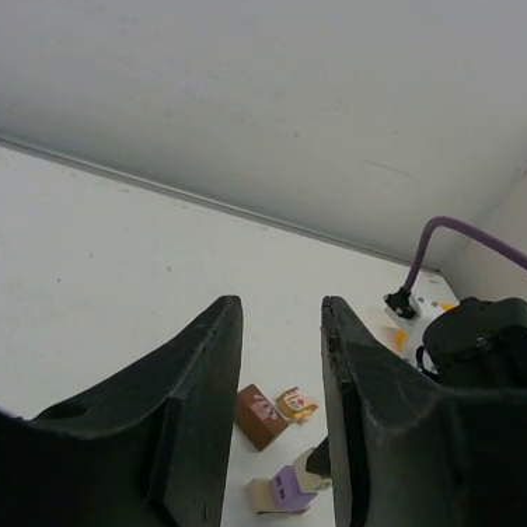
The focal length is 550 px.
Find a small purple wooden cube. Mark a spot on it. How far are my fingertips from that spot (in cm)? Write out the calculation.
Where the fingertips would meet: at (279, 306), depth ≈ 14.9 cm
Small purple wooden cube: at (289, 498), depth ≈ 50.5 cm
Forward = object depth − fingertip depth = 50.5 − 14.9 = 35.6 cm
Right of the fingertips ≈ -0.5 cm
Down from the fingertips ≈ 21.8 cm
Distance = √(forward² + right² + down²) = √(35.6² + (-0.5)² + 21.8²) = 41.7 cm
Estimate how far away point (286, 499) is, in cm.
50.6
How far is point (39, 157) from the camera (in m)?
0.724
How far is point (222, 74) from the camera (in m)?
0.783
